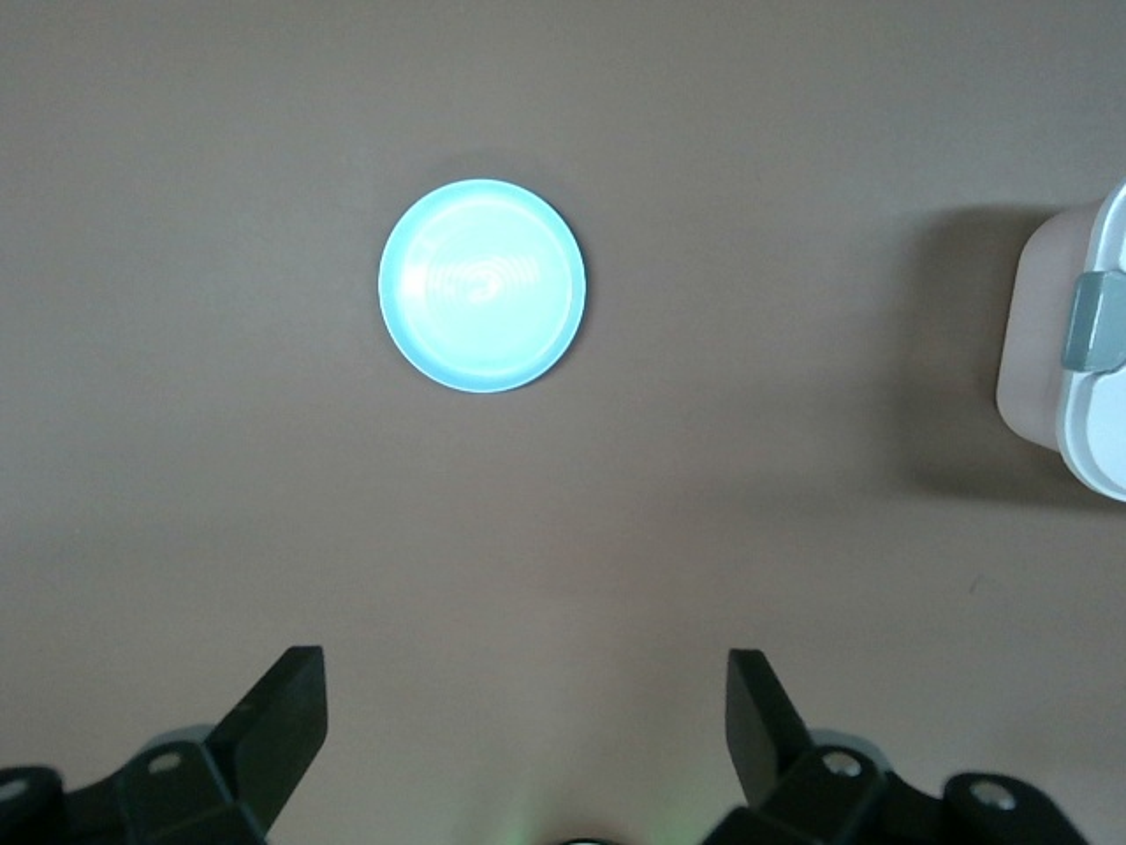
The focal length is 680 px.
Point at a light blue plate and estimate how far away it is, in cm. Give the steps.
Position in the image: (482, 280)
Edges: (482, 180), (482, 391)
Size in the image = 391 − 180 = 211 px
True size ≈ 18.5 cm
Depth = focal length × true size ÷ size in the image = 680 × 18.5 ÷ 211 = 59.6 cm
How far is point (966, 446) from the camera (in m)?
0.611
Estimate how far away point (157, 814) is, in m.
0.094
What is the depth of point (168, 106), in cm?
61.5
